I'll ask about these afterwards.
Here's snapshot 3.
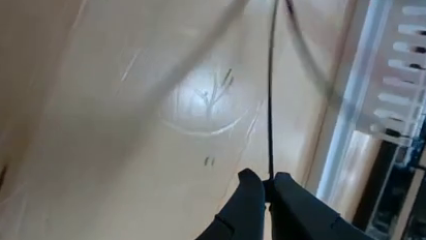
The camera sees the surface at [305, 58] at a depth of 17.7 cm.
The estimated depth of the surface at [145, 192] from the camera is 11.3 cm.
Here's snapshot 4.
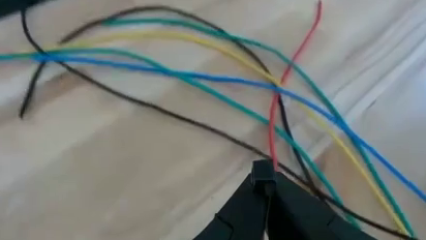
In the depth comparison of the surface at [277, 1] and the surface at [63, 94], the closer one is the surface at [63, 94].
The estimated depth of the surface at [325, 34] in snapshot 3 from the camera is 18.8 cm.
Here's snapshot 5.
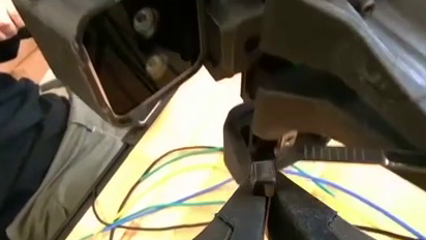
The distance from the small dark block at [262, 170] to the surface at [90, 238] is 26.4 cm.
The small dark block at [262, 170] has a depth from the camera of 10.0 cm.
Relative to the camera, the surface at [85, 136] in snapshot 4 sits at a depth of 18.7 cm.
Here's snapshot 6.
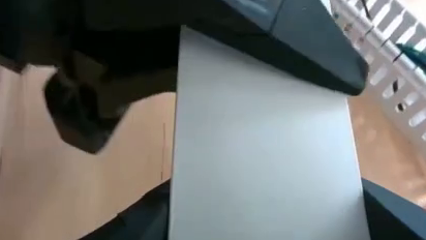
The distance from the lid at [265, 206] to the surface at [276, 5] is 5.0 cm.
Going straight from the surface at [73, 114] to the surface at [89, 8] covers 5.7 cm.
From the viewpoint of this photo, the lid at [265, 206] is 7.6 cm away.
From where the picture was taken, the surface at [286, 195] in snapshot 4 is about 8.3 cm away.
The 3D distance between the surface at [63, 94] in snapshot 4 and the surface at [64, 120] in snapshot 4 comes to 1.8 cm.
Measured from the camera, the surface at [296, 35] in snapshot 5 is 8.2 cm away.
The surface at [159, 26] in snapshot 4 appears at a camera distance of 24.0 cm.
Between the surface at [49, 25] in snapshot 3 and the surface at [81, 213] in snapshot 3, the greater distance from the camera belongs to the surface at [81, 213] in snapshot 3.
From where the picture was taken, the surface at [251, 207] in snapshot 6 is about 7.6 cm away.
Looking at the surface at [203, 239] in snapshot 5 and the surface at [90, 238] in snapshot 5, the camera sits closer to the surface at [203, 239] in snapshot 5.
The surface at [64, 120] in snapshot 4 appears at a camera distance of 19.2 cm.
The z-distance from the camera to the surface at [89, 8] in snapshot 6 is 9.0 cm.
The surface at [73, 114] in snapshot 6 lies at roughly 13.5 cm from the camera.
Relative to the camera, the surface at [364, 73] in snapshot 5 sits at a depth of 7.4 cm.
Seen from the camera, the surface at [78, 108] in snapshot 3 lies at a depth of 8.6 cm.
